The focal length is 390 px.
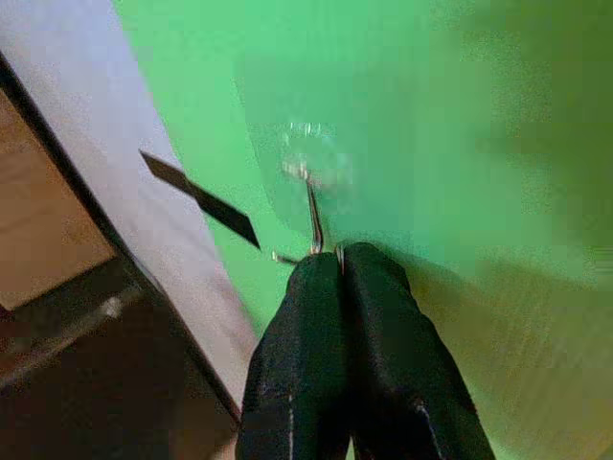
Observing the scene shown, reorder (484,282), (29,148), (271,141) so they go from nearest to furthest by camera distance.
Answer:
(484,282) → (271,141) → (29,148)

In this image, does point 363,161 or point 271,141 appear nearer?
point 363,161

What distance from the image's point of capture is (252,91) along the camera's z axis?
0.102 metres

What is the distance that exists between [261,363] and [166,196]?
0.652 feet

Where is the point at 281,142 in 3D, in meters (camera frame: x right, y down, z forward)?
(-0.006, -0.023, 0.104)

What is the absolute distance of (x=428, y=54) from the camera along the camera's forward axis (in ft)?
0.199

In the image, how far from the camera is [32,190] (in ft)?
1.666

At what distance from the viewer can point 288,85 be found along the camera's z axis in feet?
0.295

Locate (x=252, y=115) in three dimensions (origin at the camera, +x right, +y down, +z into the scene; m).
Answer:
(-0.014, -0.032, 0.108)

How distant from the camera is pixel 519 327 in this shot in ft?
0.255

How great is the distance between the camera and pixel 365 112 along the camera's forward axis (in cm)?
7.7

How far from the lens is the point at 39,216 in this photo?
525 mm

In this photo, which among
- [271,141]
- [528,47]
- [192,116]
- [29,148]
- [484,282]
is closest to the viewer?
[528,47]

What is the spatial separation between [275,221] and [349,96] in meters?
0.065

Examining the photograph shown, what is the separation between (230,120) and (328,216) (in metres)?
0.044

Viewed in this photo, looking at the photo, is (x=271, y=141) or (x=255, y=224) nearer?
(x=271, y=141)

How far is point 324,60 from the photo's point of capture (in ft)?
0.254

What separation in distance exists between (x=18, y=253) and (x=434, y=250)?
2.023 feet

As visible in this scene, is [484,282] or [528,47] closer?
[528,47]

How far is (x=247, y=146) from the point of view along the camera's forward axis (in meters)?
0.120

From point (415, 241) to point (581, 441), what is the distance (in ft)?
0.184

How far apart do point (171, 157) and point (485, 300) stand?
0.163 metres

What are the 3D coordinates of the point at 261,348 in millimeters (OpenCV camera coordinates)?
(-8, 22, 71)
